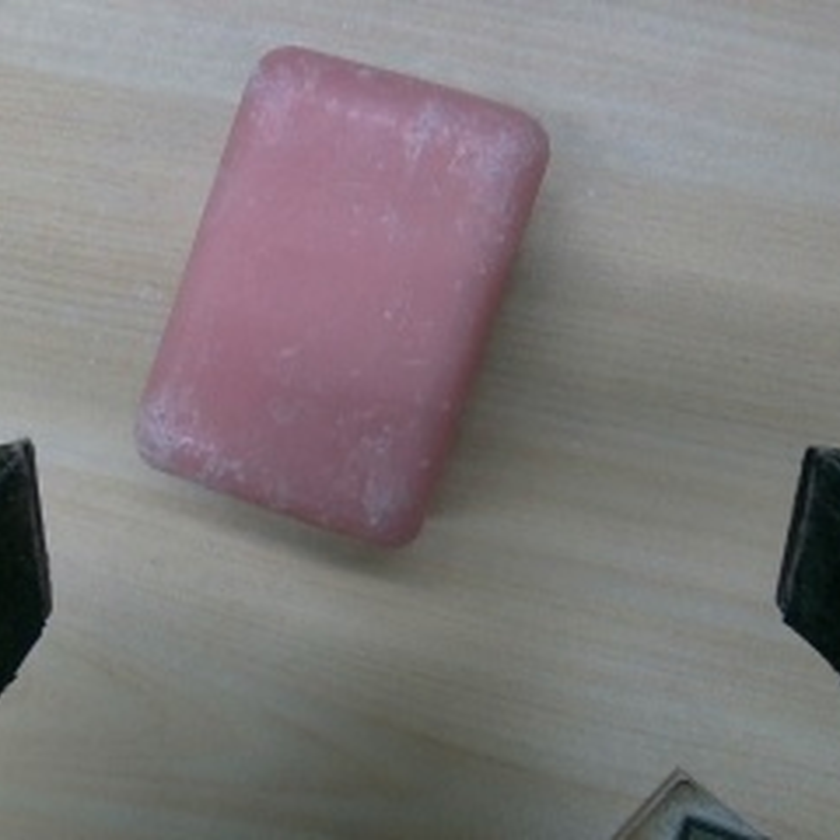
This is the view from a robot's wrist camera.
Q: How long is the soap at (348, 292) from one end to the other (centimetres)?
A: In real life, the soap at (348, 292) is about 7.6 centimetres long.
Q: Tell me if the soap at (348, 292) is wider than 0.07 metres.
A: no
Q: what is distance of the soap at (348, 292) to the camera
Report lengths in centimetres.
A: Seen from the camera, the soap at (348, 292) lies at a depth of 12.5 centimetres.
